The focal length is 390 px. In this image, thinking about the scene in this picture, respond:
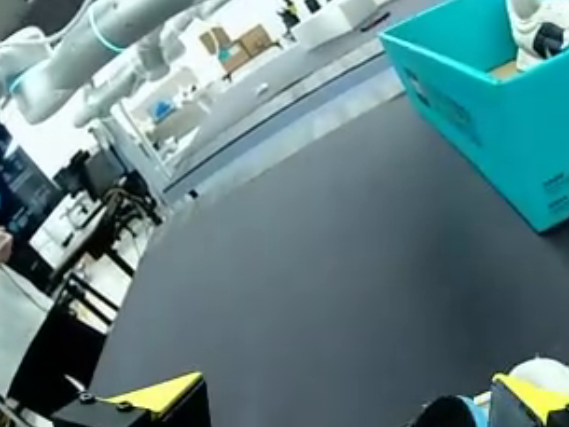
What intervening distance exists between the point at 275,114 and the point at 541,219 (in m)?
0.97

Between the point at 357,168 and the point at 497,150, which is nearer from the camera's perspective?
the point at 497,150

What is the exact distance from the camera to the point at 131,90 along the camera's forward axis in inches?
68.05

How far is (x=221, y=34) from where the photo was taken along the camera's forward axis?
3887mm

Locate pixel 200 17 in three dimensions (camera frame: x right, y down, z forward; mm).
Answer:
(-546, -1180, 2137)

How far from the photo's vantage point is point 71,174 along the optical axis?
4.69m

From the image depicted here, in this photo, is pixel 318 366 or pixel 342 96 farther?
pixel 342 96

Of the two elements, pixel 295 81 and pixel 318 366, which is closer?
pixel 318 366

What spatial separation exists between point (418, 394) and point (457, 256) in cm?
13.1

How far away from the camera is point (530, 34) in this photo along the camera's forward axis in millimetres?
393

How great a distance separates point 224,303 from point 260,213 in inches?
7.38

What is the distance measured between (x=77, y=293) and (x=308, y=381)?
2843 mm

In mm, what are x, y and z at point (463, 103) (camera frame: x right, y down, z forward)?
(152, -99, 306)

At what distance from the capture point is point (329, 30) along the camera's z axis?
5.681 ft

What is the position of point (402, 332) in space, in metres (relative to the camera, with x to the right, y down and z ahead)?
(0.092, 0.095, 0.291)

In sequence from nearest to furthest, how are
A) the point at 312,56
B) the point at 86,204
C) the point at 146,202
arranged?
1. the point at 312,56
2. the point at 146,202
3. the point at 86,204

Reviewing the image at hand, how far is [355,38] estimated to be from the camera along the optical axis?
142.0 cm

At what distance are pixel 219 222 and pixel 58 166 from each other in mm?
5161

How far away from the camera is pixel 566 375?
9.4 cm

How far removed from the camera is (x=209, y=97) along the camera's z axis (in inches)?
160.99

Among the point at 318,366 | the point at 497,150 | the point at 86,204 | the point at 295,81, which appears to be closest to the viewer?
the point at 497,150

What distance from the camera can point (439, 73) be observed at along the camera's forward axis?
329 millimetres

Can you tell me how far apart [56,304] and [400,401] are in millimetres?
1135
